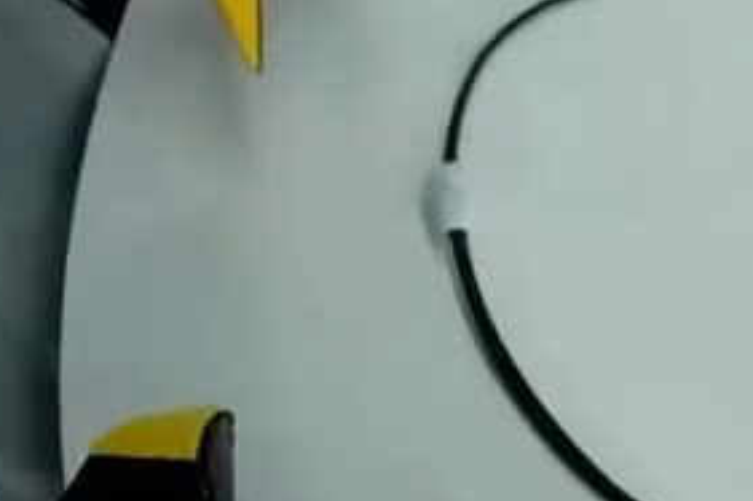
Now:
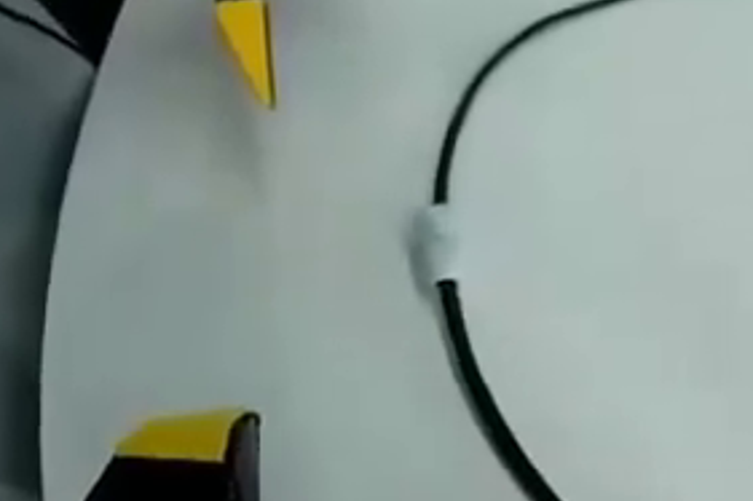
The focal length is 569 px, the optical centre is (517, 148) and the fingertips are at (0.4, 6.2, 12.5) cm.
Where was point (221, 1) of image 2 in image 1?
out of view
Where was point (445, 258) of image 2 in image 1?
[455, 208]
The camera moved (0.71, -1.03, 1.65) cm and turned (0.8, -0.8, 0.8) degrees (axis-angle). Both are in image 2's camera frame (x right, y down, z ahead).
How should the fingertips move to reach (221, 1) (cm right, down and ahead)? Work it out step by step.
Same point in image 1: out of view, so can't triangulate
Depth ≈ 21.6 cm
Right of the camera ≈ -12.8 cm
Down from the camera ≈ -6.4 cm
Offset = (right, down, depth) − fingertips = (-12.8, -6.4, 21.6) − (0.4, 6.2, 12.5) = (-13.2, -12.6, 9.1) cm
Between the fingers? no
